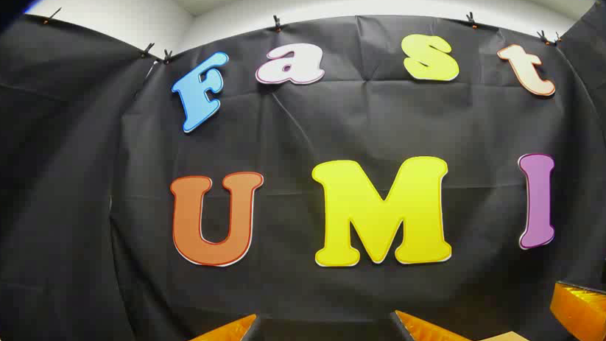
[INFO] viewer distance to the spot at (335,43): 26 inches
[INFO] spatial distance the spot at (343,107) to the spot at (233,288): 23 inches
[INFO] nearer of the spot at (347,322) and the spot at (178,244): The spot at (347,322)
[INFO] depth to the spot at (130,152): 25 inches
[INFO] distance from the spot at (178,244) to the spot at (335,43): 32 inches
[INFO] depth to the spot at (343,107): 23 inches
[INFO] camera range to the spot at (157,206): 23 inches
